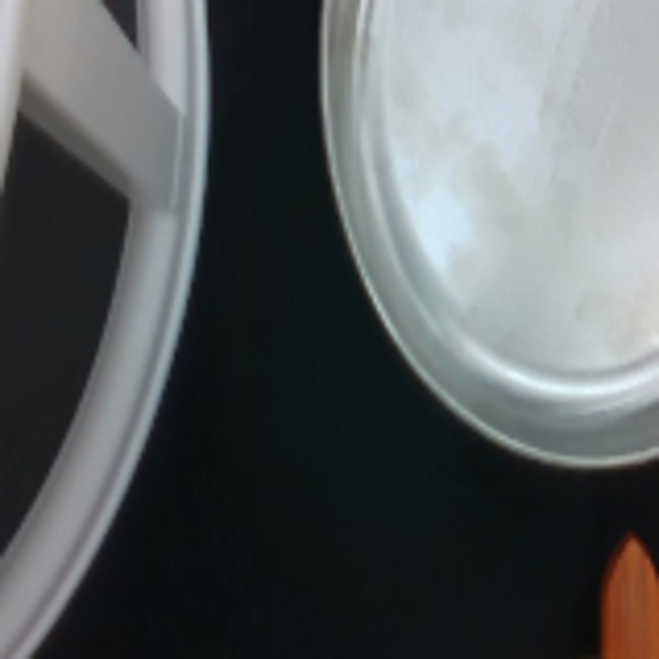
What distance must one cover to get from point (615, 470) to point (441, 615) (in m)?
0.06

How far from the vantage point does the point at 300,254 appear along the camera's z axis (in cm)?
32.4

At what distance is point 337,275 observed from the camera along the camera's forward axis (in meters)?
0.32

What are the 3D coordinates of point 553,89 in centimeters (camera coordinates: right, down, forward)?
(7.1, -5.1, 31.9)

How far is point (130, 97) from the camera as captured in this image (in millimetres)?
241

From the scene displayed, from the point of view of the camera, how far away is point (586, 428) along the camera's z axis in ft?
1.03

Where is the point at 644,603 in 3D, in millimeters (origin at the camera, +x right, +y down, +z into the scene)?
(93, 54, 297)

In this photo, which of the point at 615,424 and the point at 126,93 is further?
the point at 615,424

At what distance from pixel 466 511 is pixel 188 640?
9.1 centimetres

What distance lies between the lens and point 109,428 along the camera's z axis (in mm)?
299

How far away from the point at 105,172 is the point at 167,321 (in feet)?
0.20

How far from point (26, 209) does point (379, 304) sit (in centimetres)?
10.9

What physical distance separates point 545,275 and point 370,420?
6.3cm

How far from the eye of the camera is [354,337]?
0.32m

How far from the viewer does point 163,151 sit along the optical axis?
27.6cm

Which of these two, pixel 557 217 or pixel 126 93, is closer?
pixel 126 93

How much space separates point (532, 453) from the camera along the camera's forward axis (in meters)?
0.31

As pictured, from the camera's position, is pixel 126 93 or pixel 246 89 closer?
pixel 126 93

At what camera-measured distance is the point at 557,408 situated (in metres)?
0.32

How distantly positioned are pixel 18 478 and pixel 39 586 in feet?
0.09

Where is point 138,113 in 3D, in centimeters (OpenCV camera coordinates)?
(-4.6, -3.4, 24.9)
